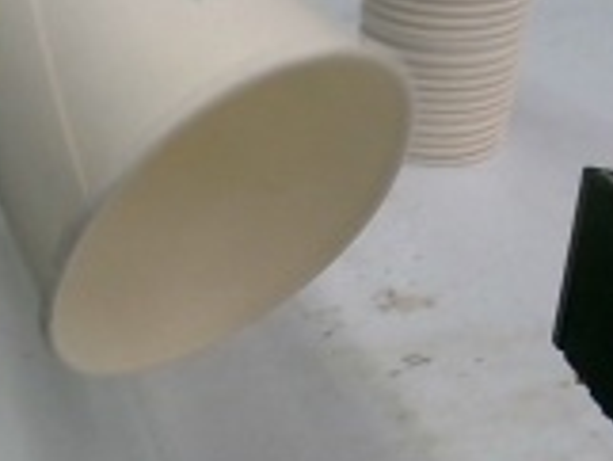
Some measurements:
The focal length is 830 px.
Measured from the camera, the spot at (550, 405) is 0.266 meters away.
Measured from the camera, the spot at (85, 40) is 0.114 meters away.
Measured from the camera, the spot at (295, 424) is 0.253 meters away.
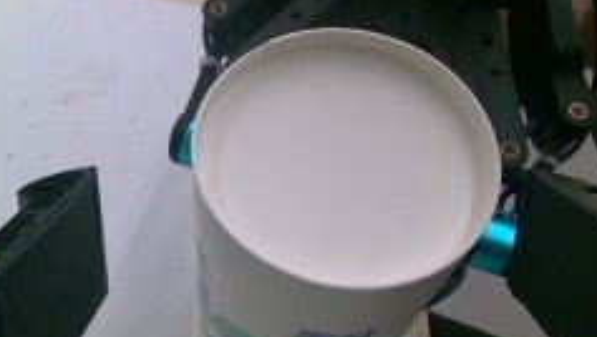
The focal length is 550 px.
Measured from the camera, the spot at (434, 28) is 0.174 meters away.
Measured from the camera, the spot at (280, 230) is 0.087 meters away.
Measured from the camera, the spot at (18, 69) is 0.355 meters away.
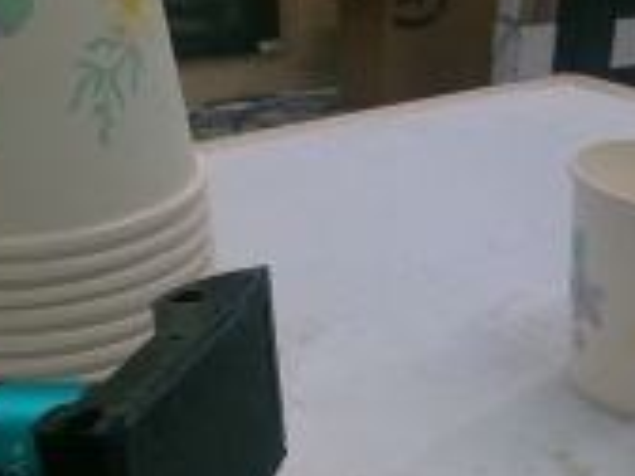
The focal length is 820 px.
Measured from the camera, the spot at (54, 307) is 0.182 meters away.
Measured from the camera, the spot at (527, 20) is 2.360 meters away.
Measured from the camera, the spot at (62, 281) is 0.180 meters away.
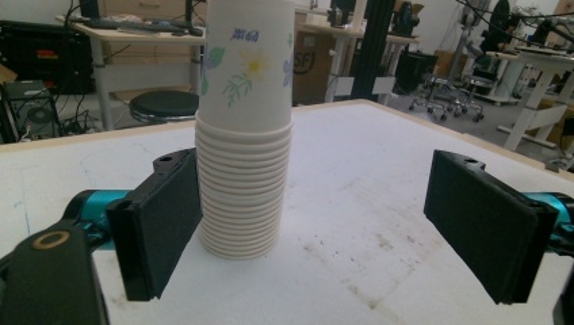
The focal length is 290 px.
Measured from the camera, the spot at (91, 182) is 0.304 meters away.
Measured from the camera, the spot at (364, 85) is 1.488 meters away.
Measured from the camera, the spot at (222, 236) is 0.228 meters away.
